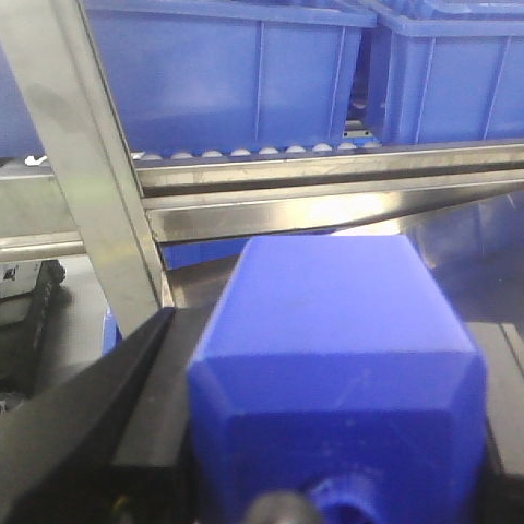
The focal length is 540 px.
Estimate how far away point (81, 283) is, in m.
1.680
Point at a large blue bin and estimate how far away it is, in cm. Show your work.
Location: (336, 373)
Edges: (189, 379), (485, 379)
Apparent span = 485 - 189 = 296 px
True span ≈ 4.1 cm
Distance = focal length * true span / apparent span = 540 * 4.1 / 296 = 7.5 cm
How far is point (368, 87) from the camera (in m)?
0.710
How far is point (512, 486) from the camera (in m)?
0.072
